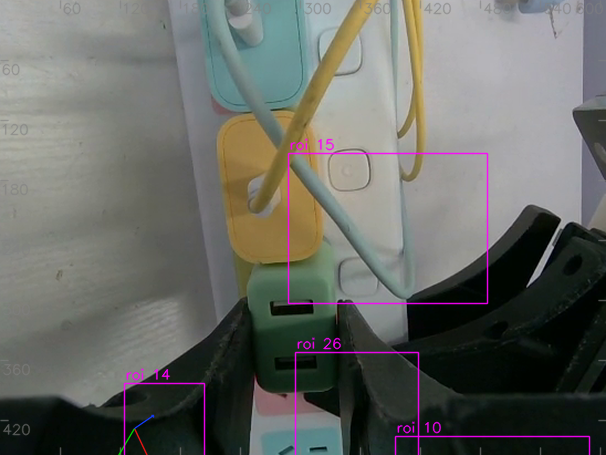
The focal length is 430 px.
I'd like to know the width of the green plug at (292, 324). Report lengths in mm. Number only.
25
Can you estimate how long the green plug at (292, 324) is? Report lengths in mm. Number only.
39
